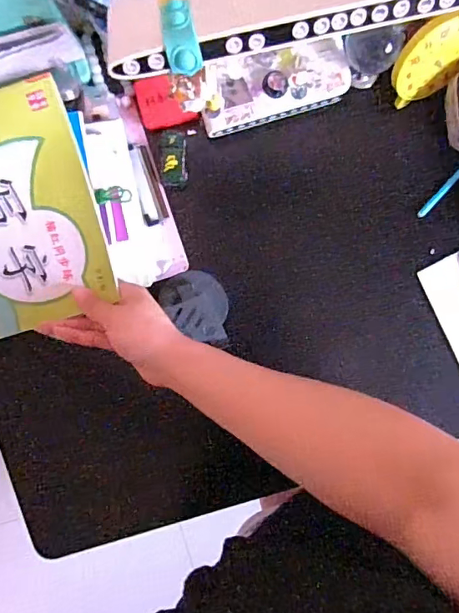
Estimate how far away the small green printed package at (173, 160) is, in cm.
54.7
